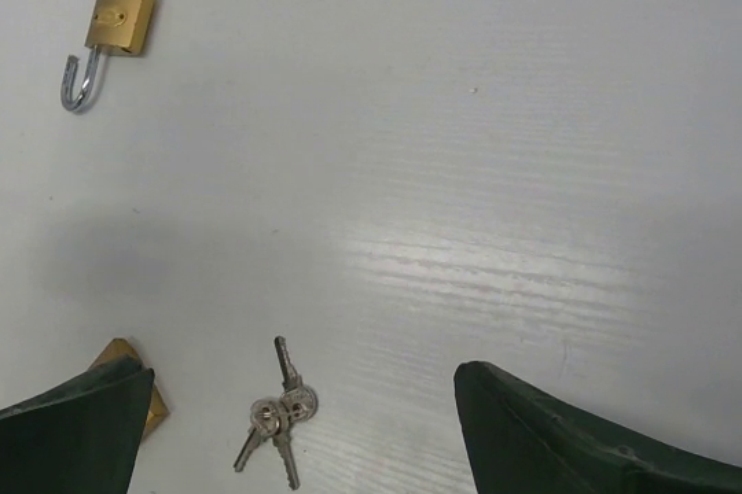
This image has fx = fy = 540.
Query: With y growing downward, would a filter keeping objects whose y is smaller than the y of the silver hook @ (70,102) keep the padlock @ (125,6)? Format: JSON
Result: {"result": "yes"}
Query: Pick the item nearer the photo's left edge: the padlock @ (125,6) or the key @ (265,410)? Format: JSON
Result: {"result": "the padlock"}
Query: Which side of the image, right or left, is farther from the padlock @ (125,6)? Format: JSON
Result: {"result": "right"}
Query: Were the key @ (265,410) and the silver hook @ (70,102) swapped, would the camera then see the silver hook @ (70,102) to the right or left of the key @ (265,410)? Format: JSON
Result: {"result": "right"}
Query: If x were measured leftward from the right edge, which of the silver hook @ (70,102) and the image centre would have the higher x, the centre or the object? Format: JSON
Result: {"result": "the object"}
